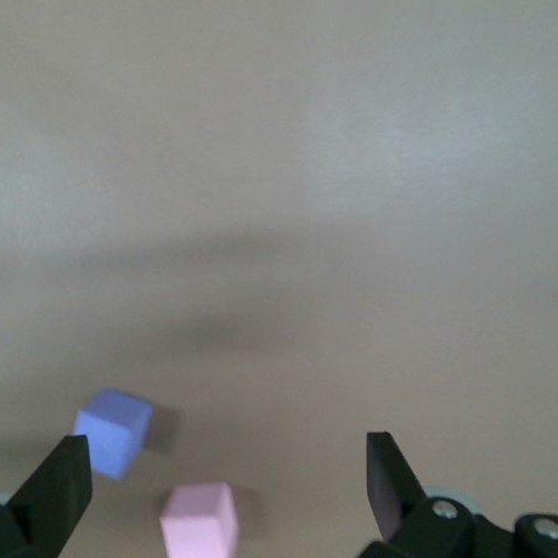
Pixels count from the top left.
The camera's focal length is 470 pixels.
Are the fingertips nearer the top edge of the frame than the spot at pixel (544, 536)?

yes

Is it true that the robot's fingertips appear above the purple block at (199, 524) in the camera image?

yes

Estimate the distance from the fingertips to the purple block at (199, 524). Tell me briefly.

roughly 38.6 cm

